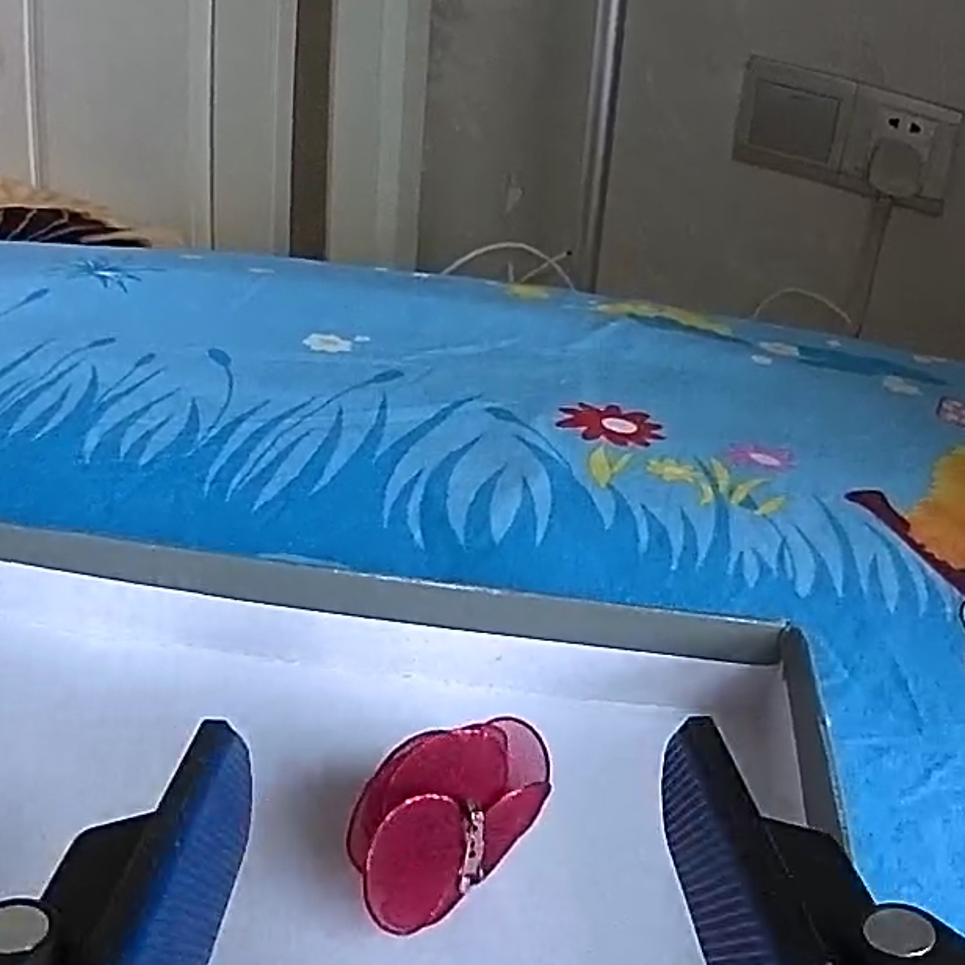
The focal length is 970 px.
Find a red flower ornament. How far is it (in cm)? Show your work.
Pixel: (447, 818)
Opposite edges: (362, 899), (525, 721)
Size in the image = sqrt((525 - 362)**2 + (899 - 721)**2) = 241 px
Real size ~ 4.8 cm
Depth = focal length * real size / size in the image = 970 * 4.8 / 241 = 19.3 cm
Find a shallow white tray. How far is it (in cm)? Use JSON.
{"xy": [295, 596], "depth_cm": 24.2}
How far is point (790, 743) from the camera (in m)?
0.215
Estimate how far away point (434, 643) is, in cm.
24.2
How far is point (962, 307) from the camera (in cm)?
70.4
